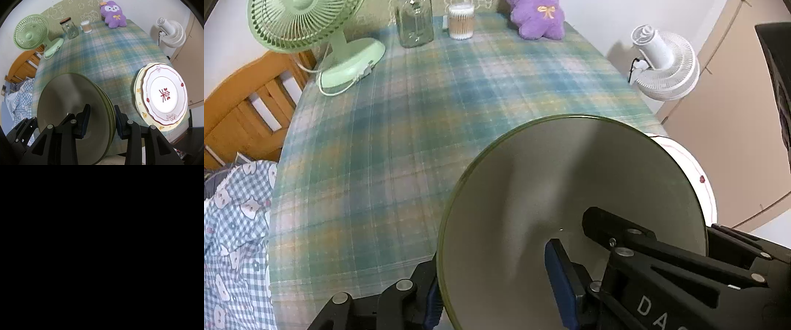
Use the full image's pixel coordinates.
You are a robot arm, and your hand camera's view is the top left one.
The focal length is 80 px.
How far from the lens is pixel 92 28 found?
0.404 m

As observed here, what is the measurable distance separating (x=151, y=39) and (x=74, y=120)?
0.463 meters

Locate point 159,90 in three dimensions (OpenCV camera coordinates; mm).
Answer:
(170, 9, 183)

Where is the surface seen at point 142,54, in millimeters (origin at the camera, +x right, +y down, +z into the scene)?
(164, -131, 267)

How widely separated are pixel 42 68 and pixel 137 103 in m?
0.496

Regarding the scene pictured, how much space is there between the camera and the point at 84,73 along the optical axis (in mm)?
282

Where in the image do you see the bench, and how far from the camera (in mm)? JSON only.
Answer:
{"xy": [108, 57], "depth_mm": 288}

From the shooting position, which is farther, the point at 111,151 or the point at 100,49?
the point at 100,49

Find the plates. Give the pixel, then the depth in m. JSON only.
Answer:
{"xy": [164, 95], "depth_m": 0.175}

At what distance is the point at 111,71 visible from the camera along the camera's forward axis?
0.263 m

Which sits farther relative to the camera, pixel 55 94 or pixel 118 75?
pixel 118 75

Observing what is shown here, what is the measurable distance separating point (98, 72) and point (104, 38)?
0.204 metres

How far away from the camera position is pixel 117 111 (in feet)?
0.306

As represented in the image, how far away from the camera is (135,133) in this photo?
57mm

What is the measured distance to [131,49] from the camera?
0.284 metres

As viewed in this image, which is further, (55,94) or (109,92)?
(109,92)

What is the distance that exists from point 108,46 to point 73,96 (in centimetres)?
27.9

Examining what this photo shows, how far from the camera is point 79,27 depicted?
1.427 feet

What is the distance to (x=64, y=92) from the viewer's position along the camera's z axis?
118mm
